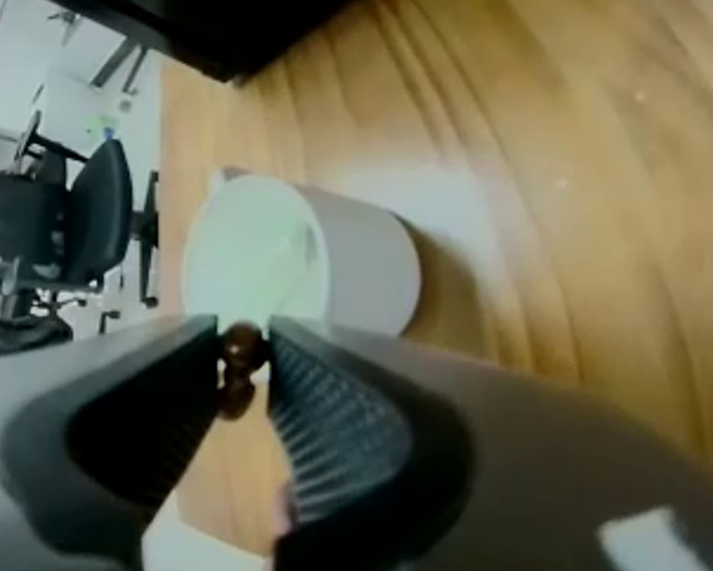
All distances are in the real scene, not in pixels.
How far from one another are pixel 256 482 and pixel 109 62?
281.9 cm

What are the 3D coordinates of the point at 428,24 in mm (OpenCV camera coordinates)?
(56, -154, 188)

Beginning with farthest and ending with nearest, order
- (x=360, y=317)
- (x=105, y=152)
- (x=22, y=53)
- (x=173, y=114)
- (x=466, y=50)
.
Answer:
(x=22, y=53) → (x=105, y=152) → (x=173, y=114) → (x=466, y=50) → (x=360, y=317)

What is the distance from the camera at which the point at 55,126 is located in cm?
175.8

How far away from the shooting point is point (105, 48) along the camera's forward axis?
5.391 ft

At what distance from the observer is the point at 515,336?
0.608ft

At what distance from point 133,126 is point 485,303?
2.239 m

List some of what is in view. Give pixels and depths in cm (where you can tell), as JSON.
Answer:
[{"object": "spoon", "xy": [239, 371], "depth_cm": 11.4}, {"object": "container", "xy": [305, 248]}]

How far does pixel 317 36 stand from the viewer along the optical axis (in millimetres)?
226

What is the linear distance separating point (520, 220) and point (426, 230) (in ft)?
0.161

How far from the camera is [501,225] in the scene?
18.4 centimetres

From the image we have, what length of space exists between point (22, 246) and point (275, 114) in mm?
1468

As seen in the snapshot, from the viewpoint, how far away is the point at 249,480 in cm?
26.0

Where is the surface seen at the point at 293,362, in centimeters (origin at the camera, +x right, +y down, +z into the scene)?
(-1.7, 2.3, 10.7)

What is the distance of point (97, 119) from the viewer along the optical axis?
1.886 meters

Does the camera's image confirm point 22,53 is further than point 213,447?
Yes

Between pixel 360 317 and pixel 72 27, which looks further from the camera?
pixel 72 27

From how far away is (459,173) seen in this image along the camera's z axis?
192 mm
